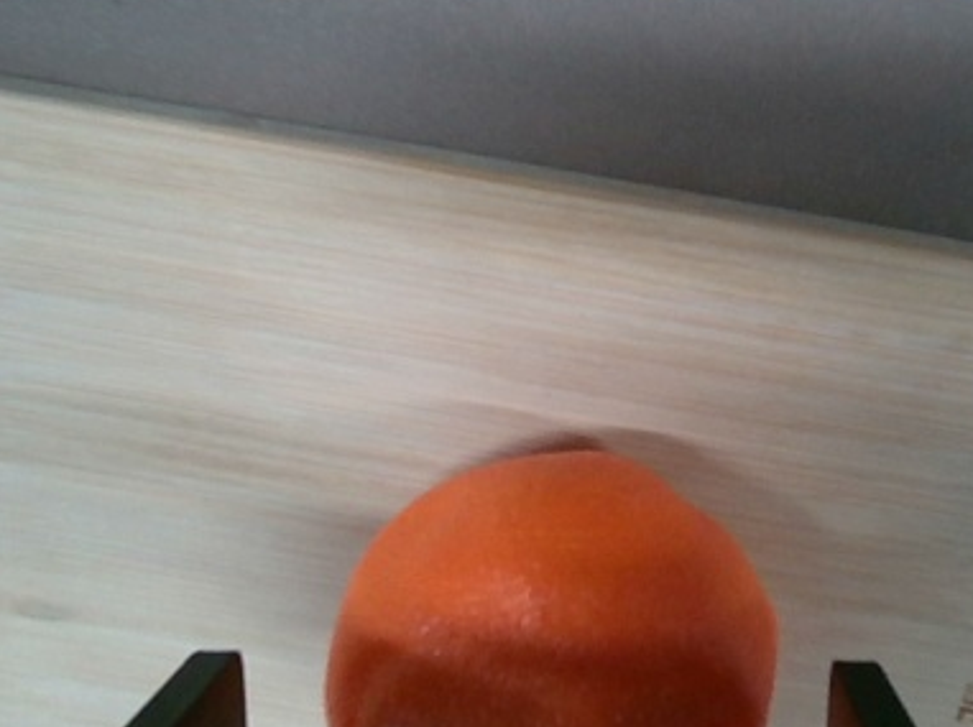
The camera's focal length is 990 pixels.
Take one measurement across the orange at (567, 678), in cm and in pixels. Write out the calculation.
Actual span ~ 7.1 cm
Opposite edges: (330, 645), (770, 708)
Span in the image = sqrt((770 - 330)**2 + (708 - 645)**2) = 444 px
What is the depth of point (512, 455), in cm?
18.9
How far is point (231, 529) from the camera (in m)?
0.198
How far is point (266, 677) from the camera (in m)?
0.210
